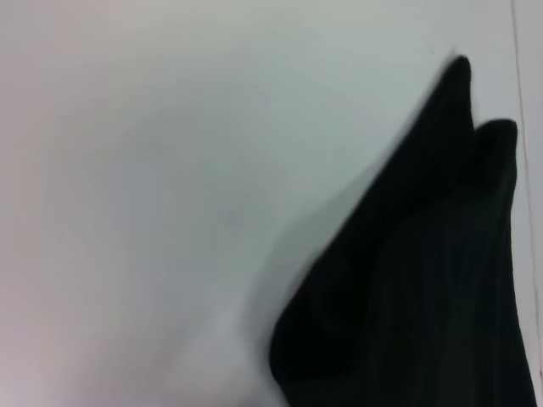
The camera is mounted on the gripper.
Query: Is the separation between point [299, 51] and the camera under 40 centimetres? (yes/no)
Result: Yes.
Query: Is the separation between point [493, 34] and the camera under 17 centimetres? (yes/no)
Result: No.
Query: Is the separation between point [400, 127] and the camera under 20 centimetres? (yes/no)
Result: No.
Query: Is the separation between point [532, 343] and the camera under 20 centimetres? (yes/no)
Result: No.
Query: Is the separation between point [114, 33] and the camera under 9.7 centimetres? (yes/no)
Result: No.
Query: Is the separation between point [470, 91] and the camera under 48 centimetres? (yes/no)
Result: Yes.
